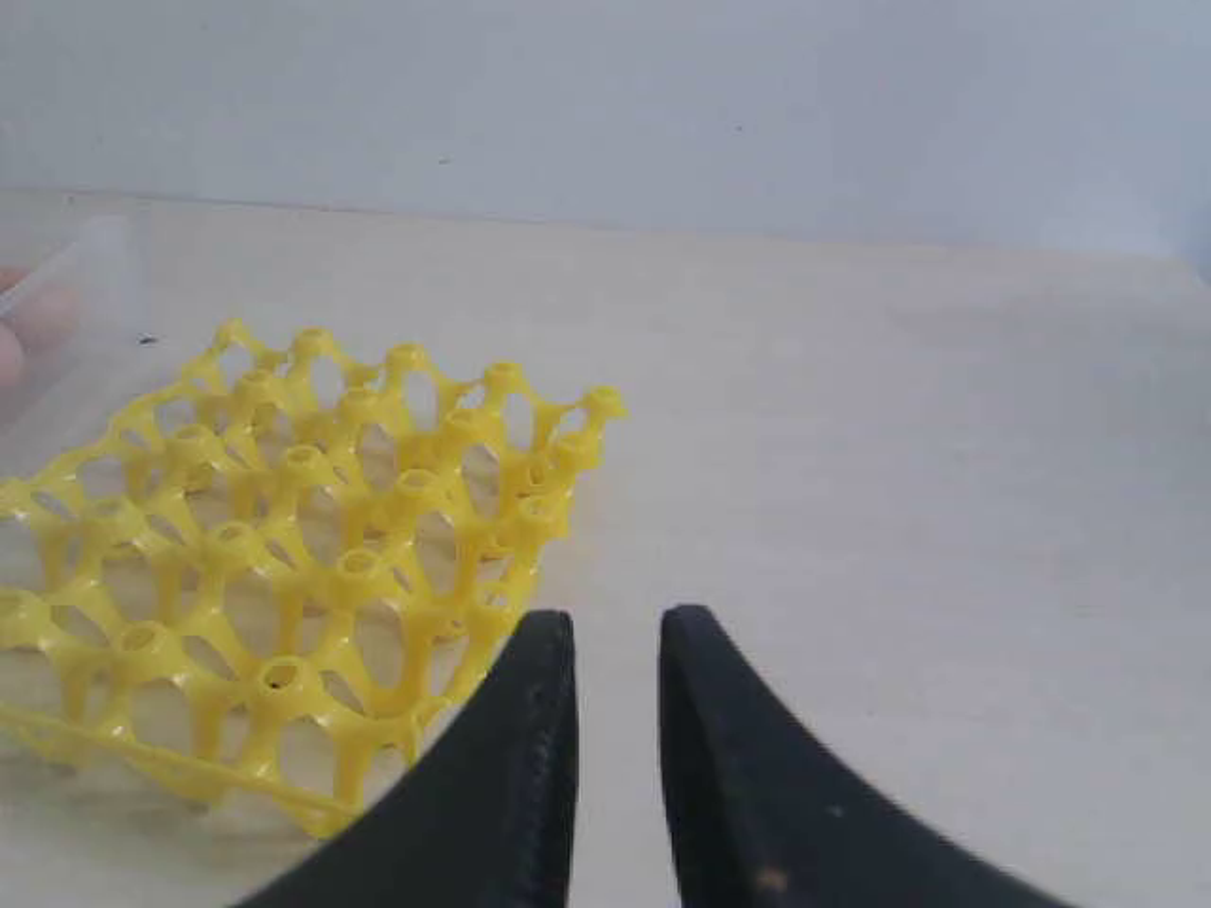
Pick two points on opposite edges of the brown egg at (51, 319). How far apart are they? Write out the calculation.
Actual size ~ 2.7 cm
Edges: (34, 296), (65, 339)
Size in pixels = sqrt((65 - 34)**2 + (339 - 296)**2) = 53 px
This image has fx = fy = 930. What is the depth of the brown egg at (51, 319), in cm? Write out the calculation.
Distance = focal length * actual size / size in pixels = 930 * 2.7 / 53 = 47.4 cm
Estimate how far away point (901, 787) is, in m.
0.311
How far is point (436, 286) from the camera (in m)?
0.599
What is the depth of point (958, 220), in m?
0.690
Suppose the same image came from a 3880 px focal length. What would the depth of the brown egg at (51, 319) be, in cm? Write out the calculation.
Distance = focal length * actual size / size in pixels = 3880 * 2.7 / 53 = 197.7 cm
